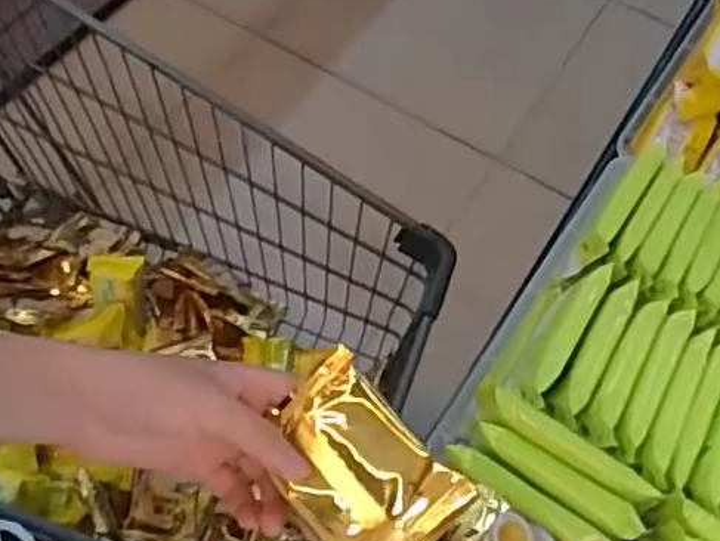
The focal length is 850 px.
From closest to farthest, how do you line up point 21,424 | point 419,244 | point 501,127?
point 21,424 < point 419,244 < point 501,127

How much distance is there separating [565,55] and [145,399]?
1.81m

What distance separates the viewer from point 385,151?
165.5cm

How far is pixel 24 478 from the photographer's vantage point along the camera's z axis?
0.73 metres

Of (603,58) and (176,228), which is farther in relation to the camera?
(603,58)

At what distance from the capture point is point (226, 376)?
0.40 meters

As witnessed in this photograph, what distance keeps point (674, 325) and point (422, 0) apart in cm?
155.9

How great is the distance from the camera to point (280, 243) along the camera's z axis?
91.0 cm

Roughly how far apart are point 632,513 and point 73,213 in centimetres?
78.5

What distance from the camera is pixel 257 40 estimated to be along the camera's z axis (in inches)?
71.19

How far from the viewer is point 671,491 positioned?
1.549 ft

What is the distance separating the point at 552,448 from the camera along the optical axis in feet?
1.59

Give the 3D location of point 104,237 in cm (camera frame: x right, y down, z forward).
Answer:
(-30.3, -4.0, 99.1)

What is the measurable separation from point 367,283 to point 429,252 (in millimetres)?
119

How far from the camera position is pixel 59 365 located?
38.8cm

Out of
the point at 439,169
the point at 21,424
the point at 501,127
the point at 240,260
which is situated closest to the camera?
the point at 21,424

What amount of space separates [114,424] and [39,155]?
0.67 meters

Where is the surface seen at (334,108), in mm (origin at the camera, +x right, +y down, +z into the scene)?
(-52, -327, 1695)

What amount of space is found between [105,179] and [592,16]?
1.45 meters

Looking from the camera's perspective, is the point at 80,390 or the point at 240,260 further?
the point at 240,260

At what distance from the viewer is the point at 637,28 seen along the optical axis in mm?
1984

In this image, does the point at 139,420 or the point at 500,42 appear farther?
the point at 500,42

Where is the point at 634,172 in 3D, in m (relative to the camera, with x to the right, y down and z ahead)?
(0.195, -0.070, 0.606)
